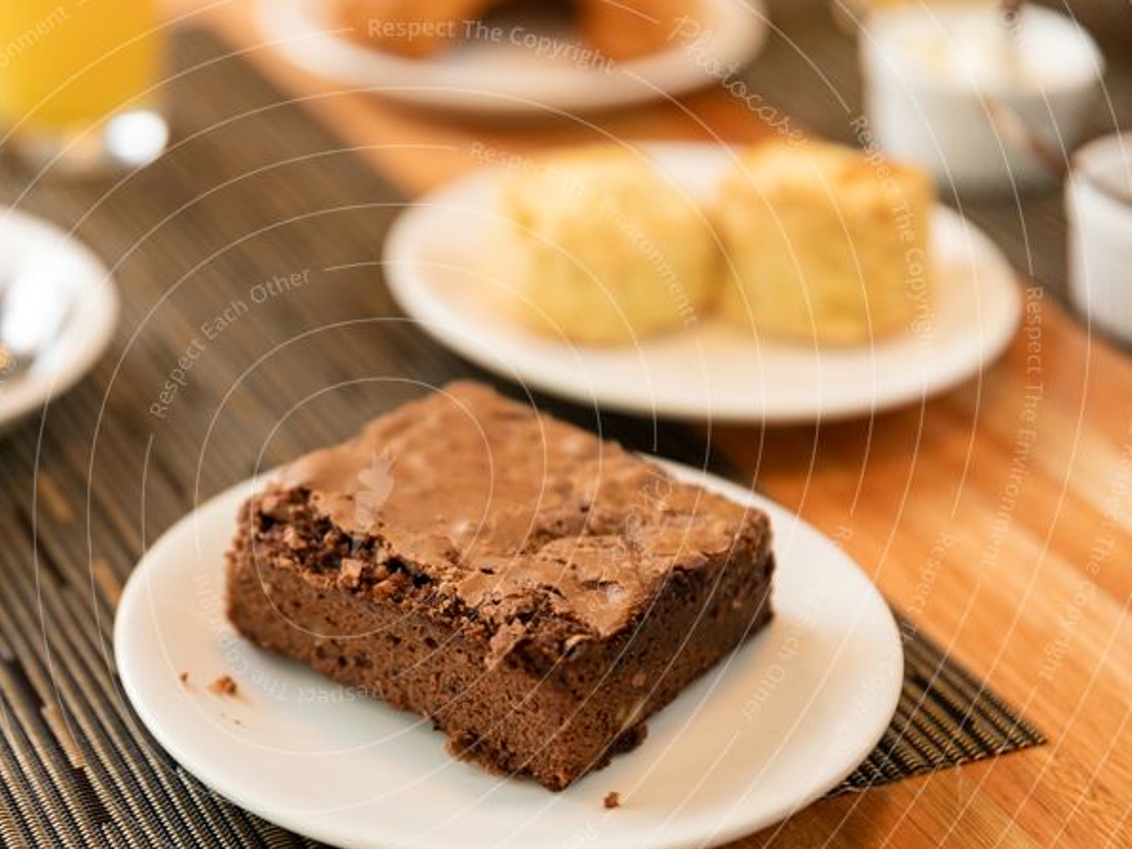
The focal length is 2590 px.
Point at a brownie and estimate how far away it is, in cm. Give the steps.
Position in the image: (499, 577)
Edge pixels: (236, 539), (769, 615)
Apparent size = √((769 − 236)² + (615 − 539)²) = 538 px
Physical size ≈ 11.0 cm
Depth = focal length × physical size / apparent size = 2590 × 11.0 / 538 = 53.0 cm
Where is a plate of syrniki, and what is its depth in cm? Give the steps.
Position in the image: (708, 278)
Edge pixels: (389, 261), (1022, 296)
Apparent size = √((1022 − 389)² + (296 − 261)²) = 634 px
Physical size ≈ 16.2 cm
Depth = focal length × physical size / apparent size = 2590 × 16.2 / 634 = 66.2 cm
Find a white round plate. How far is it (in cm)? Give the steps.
Position in the image: (476, 809)
Edge pixels: (134, 707), (887, 724)
Apparent size = √((887 − 134)² + (724 − 707)²) = 753 px
Physical size ≈ 15.1 cm
Depth = focal length × physical size / apparent size = 2590 × 15.1 / 753 = 51.9 cm
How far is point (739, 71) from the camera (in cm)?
80.8
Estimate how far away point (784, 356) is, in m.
0.658
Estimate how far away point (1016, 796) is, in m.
0.529
